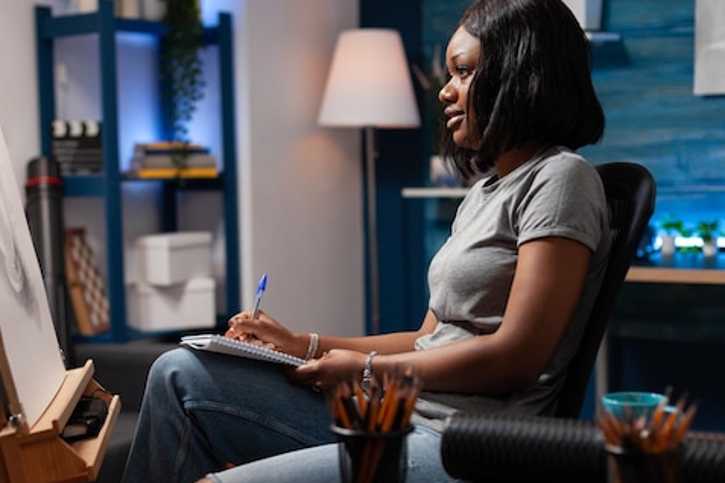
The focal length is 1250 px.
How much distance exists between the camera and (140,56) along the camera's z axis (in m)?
4.41

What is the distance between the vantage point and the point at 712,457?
136cm

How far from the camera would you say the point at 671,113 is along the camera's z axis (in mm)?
4329

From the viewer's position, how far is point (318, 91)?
483cm

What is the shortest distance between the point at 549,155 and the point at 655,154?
2529 millimetres

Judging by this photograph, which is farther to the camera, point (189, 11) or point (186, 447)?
point (189, 11)

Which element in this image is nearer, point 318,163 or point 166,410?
point 166,410

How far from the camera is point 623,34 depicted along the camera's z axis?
4422 mm

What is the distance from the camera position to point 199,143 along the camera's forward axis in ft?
14.9

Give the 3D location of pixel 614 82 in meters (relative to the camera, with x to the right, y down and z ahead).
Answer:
(0.89, -0.56, 4.45)

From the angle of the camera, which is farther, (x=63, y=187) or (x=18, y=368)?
(x=63, y=187)

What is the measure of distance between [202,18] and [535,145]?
9.06ft

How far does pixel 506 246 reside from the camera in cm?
191

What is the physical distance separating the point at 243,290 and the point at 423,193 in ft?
2.53

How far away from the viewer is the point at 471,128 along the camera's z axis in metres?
2.03

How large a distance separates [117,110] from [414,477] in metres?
2.57

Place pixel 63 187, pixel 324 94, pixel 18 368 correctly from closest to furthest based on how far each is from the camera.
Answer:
pixel 18 368, pixel 63 187, pixel 324 94

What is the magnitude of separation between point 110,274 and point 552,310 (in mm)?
2398

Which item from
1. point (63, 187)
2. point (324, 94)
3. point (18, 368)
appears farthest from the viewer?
point (324, 94)

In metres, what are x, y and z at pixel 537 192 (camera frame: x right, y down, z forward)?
(0.26, -0.07, 1.86)

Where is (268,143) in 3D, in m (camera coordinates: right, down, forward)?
(-0.34, -0.36, 4.54)

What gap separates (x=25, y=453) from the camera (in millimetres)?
1815

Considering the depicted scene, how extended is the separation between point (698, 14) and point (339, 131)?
1.44m
